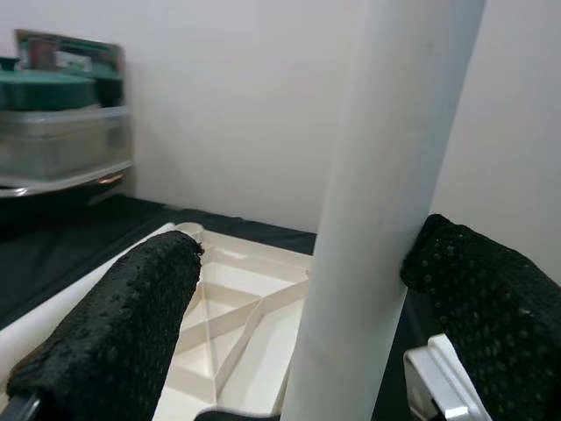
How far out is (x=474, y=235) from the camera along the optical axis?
8.3 centimetres

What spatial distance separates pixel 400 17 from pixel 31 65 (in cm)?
90.4

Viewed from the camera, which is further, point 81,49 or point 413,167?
point 81,49

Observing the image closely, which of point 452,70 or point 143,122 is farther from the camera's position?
point 143,122

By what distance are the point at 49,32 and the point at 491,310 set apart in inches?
36.09

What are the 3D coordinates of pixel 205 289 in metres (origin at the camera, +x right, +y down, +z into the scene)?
(-0.115, 0.120, 0.533)

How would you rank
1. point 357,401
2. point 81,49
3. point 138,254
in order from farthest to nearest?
point 81,49, point 357,401, point 138,254

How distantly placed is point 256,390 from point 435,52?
1.284 feet

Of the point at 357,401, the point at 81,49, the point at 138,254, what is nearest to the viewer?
the point at 138,254

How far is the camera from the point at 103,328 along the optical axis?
57 millimetres

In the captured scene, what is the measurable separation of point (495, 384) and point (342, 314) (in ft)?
0.130

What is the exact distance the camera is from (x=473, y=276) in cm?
7.4

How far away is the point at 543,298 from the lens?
6.2 cm

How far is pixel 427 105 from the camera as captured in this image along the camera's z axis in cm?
8.0

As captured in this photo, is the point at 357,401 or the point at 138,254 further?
the point at 357,401

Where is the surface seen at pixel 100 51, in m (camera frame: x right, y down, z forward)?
(-0.369, -0.320, 0.722)

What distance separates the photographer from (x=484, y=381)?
0.228 feet

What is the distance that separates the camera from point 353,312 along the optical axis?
97 mm

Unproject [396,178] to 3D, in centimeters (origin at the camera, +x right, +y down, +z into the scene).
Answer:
(2.7, -0.7, 8.5)

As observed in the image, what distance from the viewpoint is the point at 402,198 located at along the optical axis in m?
0.087

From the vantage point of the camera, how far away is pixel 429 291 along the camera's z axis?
0.088 meters

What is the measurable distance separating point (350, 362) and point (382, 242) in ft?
0.120
